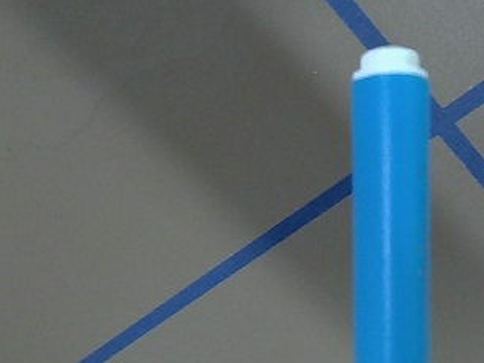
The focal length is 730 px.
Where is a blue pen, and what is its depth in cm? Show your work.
Position in the image: (390, 81)
Edge pixels: (355, 326), (426, 326)
Apparent size = 426 - 355 = 71 px
Real size ≈ 1.3 cm
Distance = focal length · real size / apparent size = 730 · 1.3 / 71 = 13.4 cm
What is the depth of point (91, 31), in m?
0.35
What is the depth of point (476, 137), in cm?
37.0
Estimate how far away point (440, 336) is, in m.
0.45
